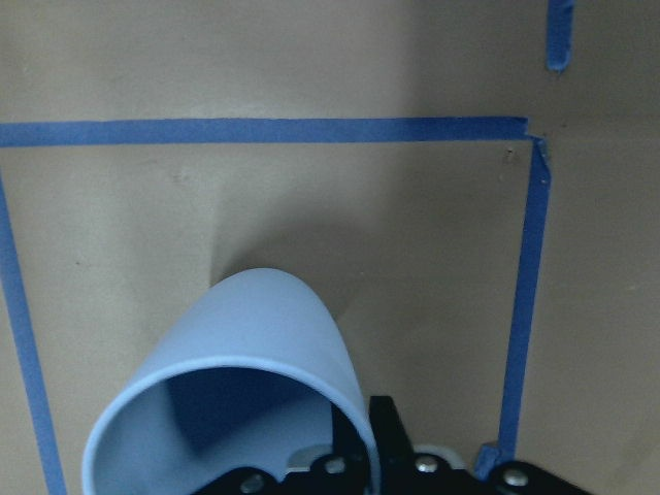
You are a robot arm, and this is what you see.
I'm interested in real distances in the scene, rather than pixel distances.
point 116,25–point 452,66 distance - 13.5 centimeters
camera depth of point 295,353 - 14.1 centimeters
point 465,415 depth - 24.5 centimeters
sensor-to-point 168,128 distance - 20.0 centimeters
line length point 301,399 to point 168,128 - 13.0 centimeters
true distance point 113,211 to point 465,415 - 19.7 centimeters
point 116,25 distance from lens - 18.8 centimeters
